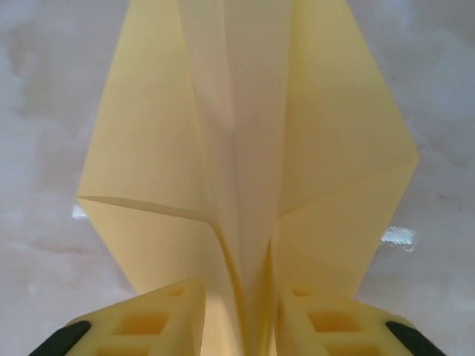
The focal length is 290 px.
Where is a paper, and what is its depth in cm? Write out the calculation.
Pixel: (249, 126)
Edges: (82, 177), (409, 177)
Size in pixels = 409 − 82 = 327 px
Real size ≈ 13.0 cm
Depth = focal length × real size / size in pixels = 290 × 13.0 / 327 = 11.5 cm
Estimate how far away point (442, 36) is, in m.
0.12
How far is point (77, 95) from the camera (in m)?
0.12
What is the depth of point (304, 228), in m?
0.12
